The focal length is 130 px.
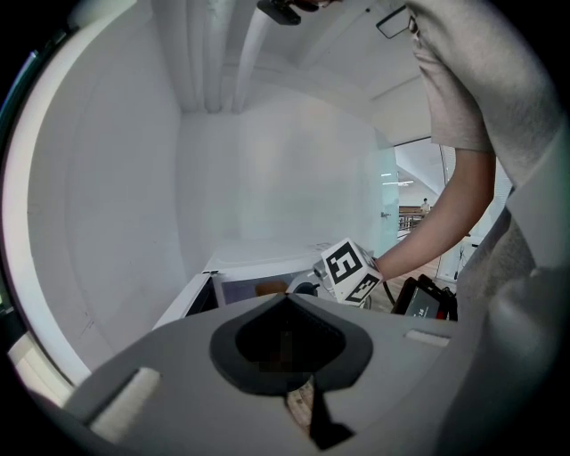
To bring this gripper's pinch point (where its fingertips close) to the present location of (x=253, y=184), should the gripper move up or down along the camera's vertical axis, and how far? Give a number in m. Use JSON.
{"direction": "up", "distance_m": 0.419}

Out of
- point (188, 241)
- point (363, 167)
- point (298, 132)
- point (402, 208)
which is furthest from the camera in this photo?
point (402, 208)

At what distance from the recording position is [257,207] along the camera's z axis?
3.755 ft

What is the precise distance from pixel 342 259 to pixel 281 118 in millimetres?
1464

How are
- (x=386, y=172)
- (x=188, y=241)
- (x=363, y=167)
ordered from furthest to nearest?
(x=386, y=172) > (x=363, y=167) > (x=188, y=241)

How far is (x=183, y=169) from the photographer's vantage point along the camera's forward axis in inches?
35.22

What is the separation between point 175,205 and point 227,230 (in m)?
0.484

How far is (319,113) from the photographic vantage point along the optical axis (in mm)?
1250

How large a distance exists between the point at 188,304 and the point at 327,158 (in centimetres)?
157.9

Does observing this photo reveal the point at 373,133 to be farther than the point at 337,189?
Yes

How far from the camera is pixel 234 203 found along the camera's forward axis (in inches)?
42.27

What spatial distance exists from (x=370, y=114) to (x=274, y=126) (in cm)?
182.7

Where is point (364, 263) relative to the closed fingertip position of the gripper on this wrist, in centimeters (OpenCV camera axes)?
(10.1, -0.4, 5.5)

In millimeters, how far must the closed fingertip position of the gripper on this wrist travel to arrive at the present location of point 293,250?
253

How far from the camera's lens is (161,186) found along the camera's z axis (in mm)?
673

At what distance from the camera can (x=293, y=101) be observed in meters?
1.135

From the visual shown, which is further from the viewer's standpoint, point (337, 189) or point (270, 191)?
point (337, 189)

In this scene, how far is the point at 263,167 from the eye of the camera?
1.119 metres

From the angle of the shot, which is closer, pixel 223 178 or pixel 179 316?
pixel 179 316

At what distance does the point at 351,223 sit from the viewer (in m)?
1.556

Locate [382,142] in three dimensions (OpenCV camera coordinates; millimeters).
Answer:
(1610, -1407, 1707)

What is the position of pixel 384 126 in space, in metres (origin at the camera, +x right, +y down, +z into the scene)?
(1.777, -1.796, 1.738)

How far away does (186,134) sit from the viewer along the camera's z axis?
85.4 centimetres

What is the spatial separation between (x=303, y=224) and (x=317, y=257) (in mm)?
1006

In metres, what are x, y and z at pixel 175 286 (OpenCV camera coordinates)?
(-0.776, 0.423, 0.761)

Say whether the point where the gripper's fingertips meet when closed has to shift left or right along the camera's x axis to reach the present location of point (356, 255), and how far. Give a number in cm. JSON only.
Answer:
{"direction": "right", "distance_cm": 9.6}

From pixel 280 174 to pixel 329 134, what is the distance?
80.9 cm
